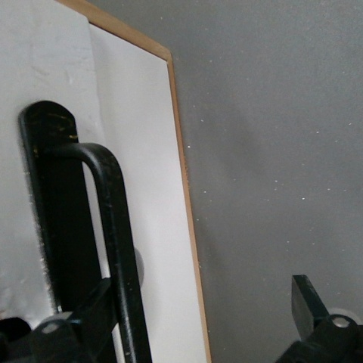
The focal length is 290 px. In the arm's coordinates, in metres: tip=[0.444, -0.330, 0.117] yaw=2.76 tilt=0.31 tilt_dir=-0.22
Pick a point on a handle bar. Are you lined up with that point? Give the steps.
Handle bar: at (122, 249)
Where the gripper would land: (254, 231)
Error right in the picture ≈ -0.028 m
Error up in the picture ≈ 0.036 m (measured in the arm's xy plane; from this camera angle, the point appears below the landing spot)
Picture right, in the arm's axes = (cos(yaw), sin(yaw)) = (cos(2.76), sin(2.76)) = (-0.928, 0.372)
Picture up, in the arm's axes = (-sin(yaw), cos(yaw)) = (-0.372, -0.928)
Move = error right × picture right + error up × picture up = -0.028 × (-0.928, 0.372) + 0.036 × (-0.372, -0.928) = (0.013, -0.044) m
Goal = tip + move = (0.444, -0.330) + (0.013, -0.044) = (0.457, -0.374) m
Length of the move = √(0.013² + (-0.044)²) = 0.046 m
Lined up (within 0.02 m)? 0.046 ≥ 0.02, so no
